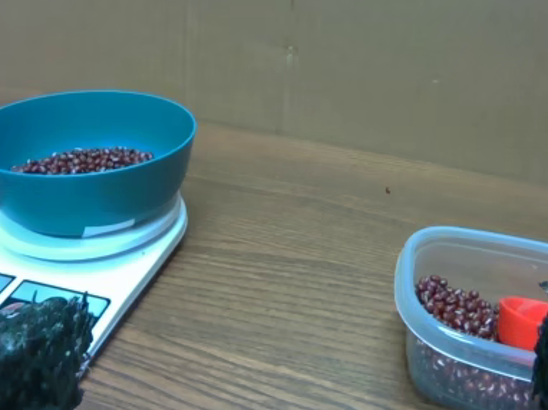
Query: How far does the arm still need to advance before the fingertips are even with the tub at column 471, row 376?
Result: 10.9 centimeters.
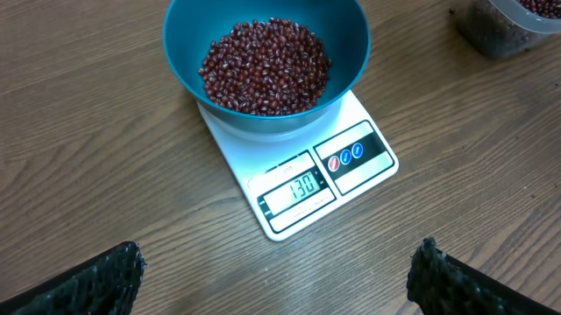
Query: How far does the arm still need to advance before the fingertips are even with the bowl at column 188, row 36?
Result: 20.5 centimeters.
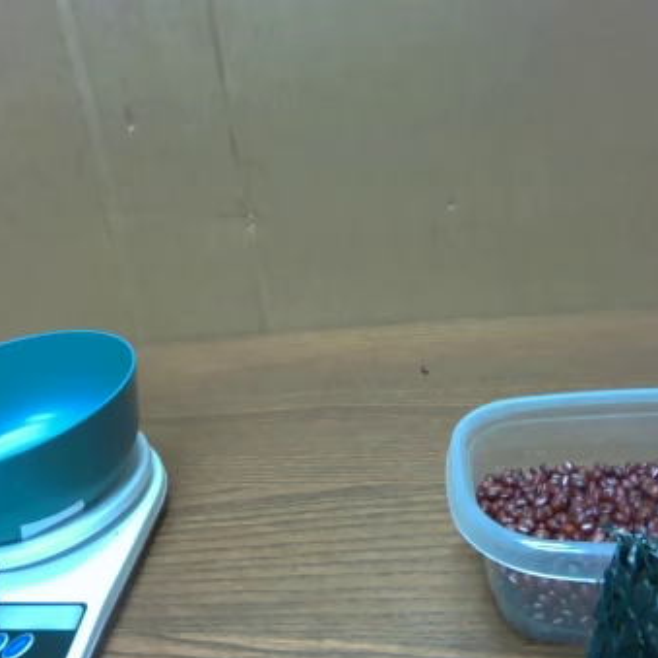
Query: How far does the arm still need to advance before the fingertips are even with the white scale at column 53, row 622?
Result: 15.6 centimeters.
